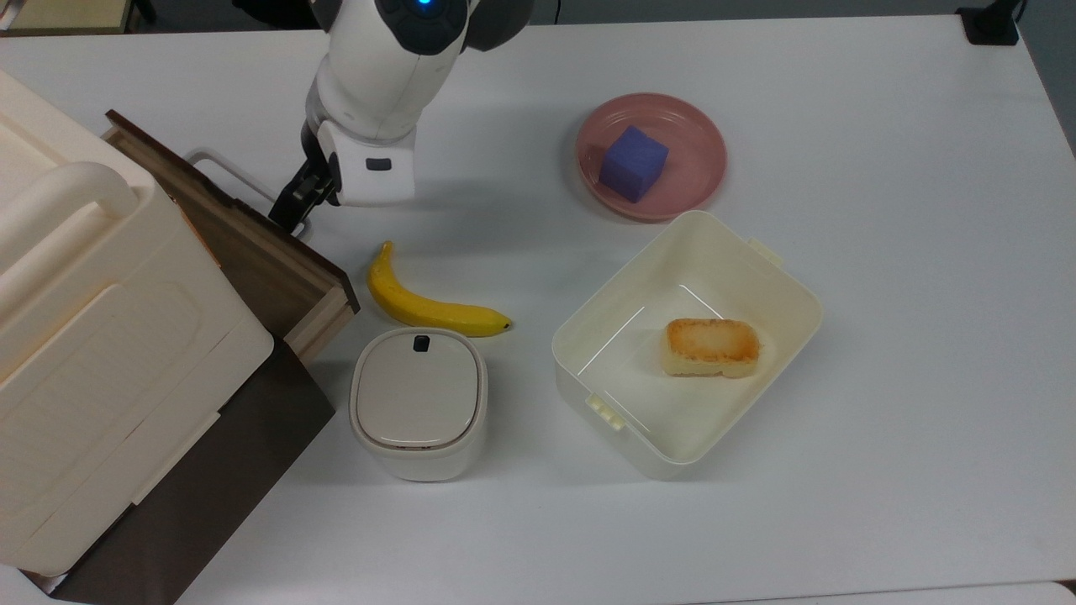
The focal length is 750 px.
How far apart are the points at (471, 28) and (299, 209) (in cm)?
23.1
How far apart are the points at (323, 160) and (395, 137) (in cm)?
8.7
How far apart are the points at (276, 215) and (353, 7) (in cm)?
27.1
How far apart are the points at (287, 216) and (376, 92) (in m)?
0.22
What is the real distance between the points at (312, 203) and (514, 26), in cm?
26.5
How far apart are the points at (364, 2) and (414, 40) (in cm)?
4.0
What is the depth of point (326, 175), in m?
0.69
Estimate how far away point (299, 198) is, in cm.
68.8
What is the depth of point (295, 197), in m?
0.69
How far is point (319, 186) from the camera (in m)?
0.70
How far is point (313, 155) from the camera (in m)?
0.67
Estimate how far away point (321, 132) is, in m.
0.61
